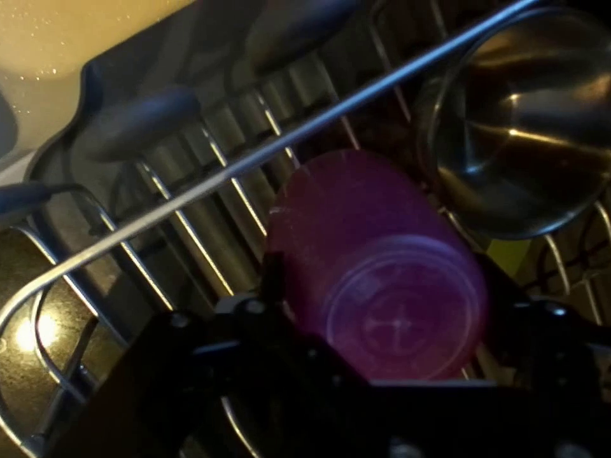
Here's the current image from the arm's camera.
Need to know if point (311, 214) is further from the camera than the shiny metal bowl at (532, 128).
Answer: No.
Need to know if point (564, 205) is further from the camera than point (417, 351).
Answer: Yes.
Need to know if point (567, 112) is further from the camera than point (359, 299).
Answer: Yes.
Need to know if point (149, 213) is further from the camera than point (221, 94).
Answer: No.
